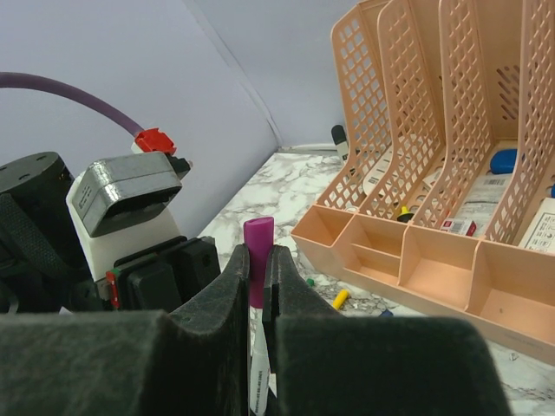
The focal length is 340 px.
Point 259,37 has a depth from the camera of 71.0 centimetres.
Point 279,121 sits 89.0 centimetres from the camera.
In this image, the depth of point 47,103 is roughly 61.5 centimetres.
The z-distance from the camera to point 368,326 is 3.4 centimetres.
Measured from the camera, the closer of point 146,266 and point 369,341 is point 369,341.
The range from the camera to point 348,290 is 49.2 centimetres.
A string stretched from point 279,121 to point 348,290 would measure 53.6 centimetres.
